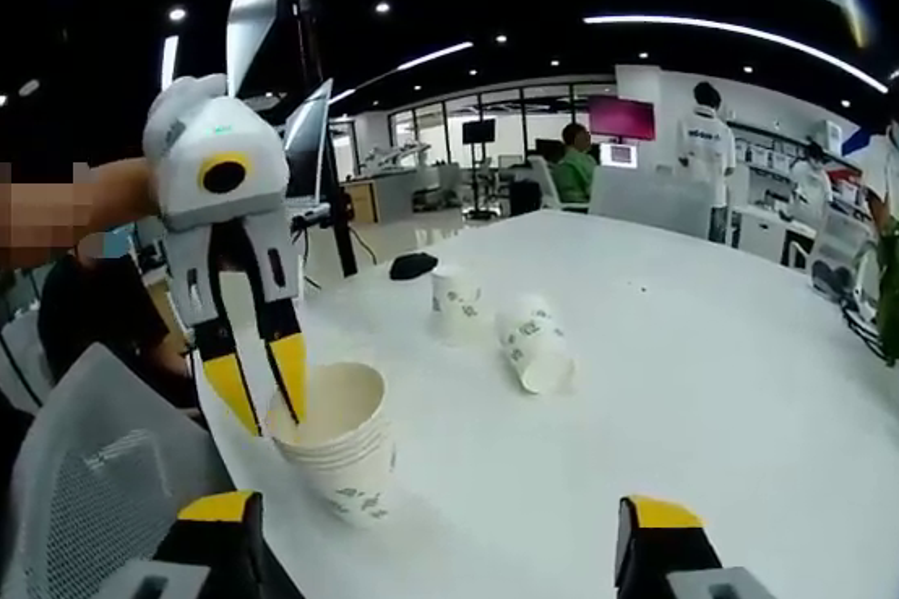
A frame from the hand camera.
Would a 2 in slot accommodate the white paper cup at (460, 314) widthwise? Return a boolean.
false
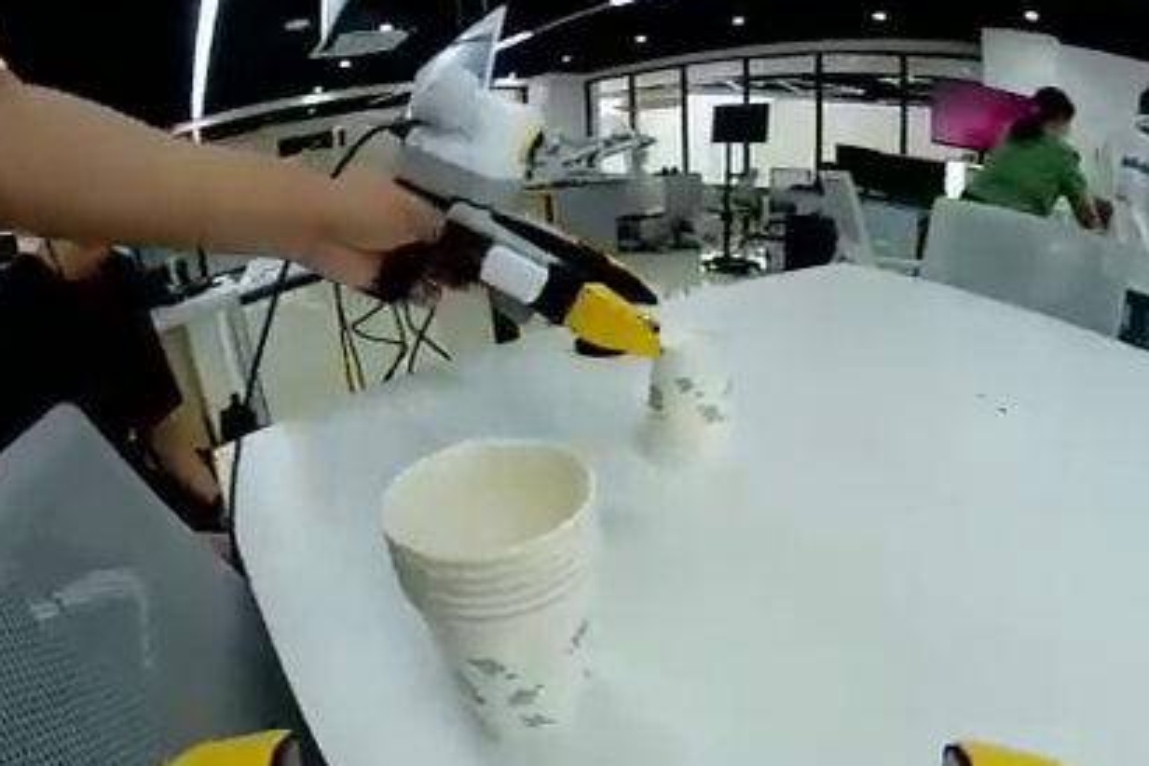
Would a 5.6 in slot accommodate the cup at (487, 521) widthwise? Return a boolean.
true
